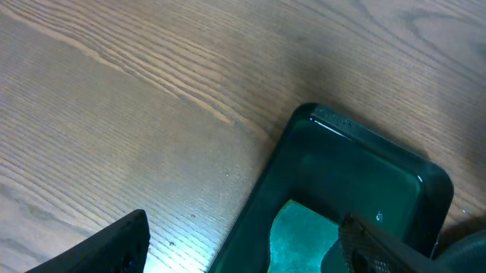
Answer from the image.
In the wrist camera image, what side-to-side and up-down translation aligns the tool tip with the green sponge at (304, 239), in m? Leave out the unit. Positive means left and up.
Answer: [-0.062, -0.136]
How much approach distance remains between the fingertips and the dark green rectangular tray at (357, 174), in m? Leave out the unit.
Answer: 0.176
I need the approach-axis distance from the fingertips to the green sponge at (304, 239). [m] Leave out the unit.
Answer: 0.112
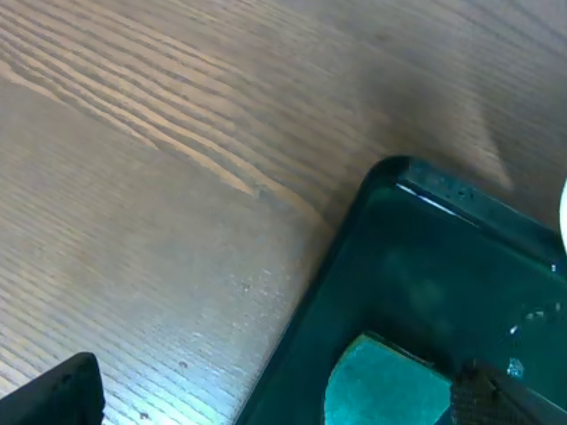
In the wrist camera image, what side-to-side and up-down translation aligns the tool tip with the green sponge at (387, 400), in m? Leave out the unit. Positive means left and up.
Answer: [-0.062, -0.132]
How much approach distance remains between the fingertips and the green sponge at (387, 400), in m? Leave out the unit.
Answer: 0.114
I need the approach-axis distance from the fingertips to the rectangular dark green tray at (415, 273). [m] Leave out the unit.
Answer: 0.182
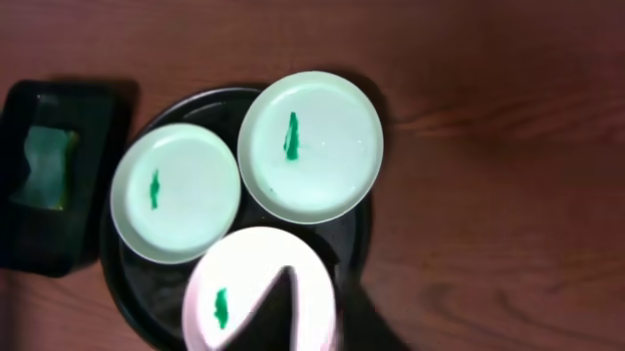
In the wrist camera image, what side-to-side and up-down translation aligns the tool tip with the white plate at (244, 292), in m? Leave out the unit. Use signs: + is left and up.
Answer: [0.082, -0.227]
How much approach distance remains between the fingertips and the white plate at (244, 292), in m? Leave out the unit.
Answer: 0.224
